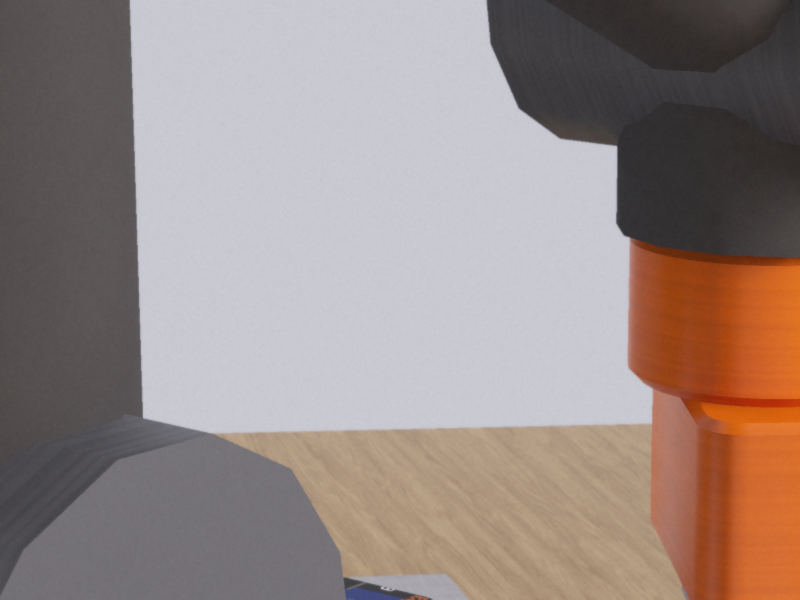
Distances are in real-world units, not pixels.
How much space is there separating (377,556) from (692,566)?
3.89m

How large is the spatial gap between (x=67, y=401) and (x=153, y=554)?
0.03m

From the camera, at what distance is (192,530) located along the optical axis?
43.8 centimetres

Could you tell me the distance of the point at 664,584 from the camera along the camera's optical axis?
446.1 centimetres

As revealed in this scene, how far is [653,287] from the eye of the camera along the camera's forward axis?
694mm

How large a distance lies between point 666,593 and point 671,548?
12.232 ft

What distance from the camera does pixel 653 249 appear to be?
0.69 m

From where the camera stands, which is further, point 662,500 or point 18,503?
point 662,500

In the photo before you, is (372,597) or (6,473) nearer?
(6,473)

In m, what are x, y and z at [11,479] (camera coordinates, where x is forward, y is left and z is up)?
(0.423, 0.062, -0.028)

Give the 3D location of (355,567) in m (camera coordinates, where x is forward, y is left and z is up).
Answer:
(4.491, 0.075, -0.451)

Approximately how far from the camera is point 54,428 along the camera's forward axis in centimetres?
43.2

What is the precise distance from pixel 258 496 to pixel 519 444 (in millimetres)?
4945

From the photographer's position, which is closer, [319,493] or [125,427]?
[125,427]

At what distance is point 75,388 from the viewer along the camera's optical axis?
435 mm

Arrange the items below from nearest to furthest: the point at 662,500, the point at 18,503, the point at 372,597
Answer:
the point at 18,503 < the point at 662,500 < the point at 372,597

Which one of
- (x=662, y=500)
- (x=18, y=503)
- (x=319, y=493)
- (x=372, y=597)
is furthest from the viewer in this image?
(x=319, y=493)

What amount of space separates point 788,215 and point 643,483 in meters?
4.48

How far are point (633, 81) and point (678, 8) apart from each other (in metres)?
0.06

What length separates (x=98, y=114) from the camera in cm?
43.2

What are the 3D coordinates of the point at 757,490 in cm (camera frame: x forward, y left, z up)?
(67.1, -9.0, -4.8)

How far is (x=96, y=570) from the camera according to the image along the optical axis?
42.0 centimetres

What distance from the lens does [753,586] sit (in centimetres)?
67.6
